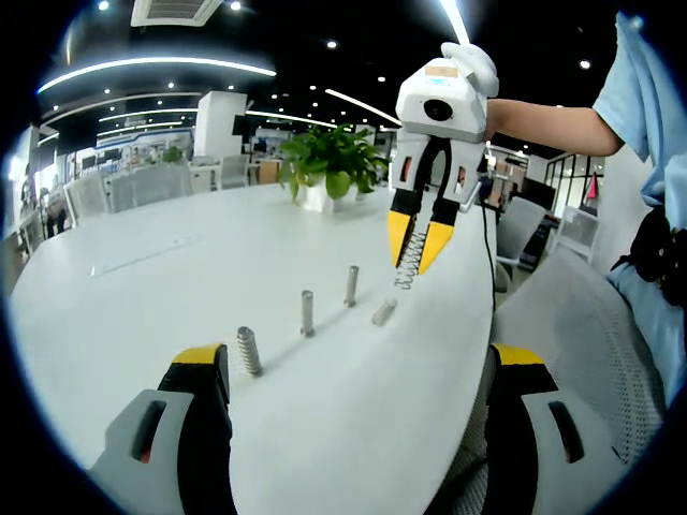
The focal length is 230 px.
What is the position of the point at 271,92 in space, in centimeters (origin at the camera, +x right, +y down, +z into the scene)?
(-200.5, -382.9, 430.9)

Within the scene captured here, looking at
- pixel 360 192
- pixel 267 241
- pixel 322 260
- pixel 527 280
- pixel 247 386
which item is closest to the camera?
pixel 247 386

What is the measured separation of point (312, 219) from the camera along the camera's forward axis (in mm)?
665

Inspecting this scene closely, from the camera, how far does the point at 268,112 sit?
4.953 meters

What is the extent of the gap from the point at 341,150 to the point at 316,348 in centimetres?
54.0

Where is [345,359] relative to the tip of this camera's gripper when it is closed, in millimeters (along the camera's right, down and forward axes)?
(-12, 57, 103)

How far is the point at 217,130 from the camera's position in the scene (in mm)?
3738

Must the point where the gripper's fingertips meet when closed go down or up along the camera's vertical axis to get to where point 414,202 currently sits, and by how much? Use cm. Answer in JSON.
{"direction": "up", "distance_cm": 10.0}

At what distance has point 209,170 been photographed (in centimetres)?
234.0

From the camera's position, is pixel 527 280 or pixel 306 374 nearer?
pixel 306 374

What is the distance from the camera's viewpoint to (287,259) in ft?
1.353

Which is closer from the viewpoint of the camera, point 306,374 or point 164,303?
point 306,374

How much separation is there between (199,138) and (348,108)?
3.859 meters

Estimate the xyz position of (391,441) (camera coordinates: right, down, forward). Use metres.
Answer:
(0.031, 0.156, 0.135)

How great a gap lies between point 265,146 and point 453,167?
6.180 meters

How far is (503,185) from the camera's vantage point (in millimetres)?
4408

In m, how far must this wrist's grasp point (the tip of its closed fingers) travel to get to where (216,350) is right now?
0.075

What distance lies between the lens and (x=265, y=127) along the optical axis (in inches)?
201.55

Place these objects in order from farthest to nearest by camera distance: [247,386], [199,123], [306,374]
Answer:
[199,123] → [306,374] → [247,386]

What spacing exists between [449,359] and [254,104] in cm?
654.3

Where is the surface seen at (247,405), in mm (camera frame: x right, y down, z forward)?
(-92, 135, 148)

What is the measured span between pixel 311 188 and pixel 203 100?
204.61 inches

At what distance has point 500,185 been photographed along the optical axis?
14.528 feet

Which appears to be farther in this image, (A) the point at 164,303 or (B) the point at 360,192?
(B) the point at 360,192

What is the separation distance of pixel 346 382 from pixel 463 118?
0.251 metres

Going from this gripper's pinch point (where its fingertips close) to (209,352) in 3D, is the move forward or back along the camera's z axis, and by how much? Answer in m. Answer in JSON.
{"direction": "back", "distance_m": 0.034}

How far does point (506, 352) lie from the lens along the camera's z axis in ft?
0.274
